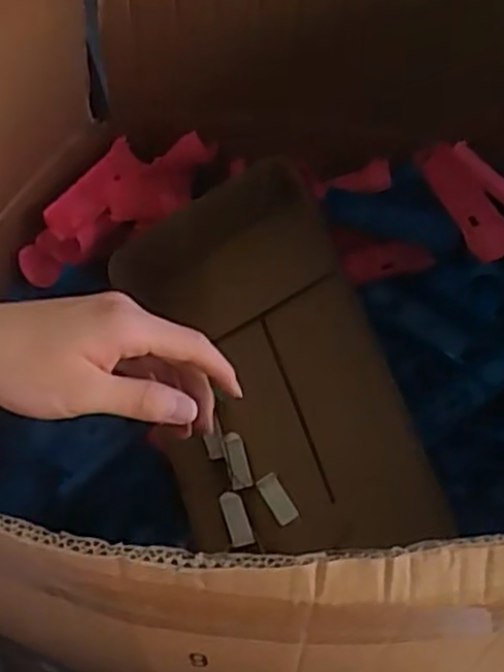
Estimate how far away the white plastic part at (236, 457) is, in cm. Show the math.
Edge pixels: (230, 432), (243, 490)
True size ≈ 6.3 cm
Apparent size = √((243 - 230)² + (490 - 432)²) = 59 px
Focal length ≈ 770 px
Distance from the camera = focal length · true size / apparent size = 770 · 6.3 / 59 = 82.2 cm
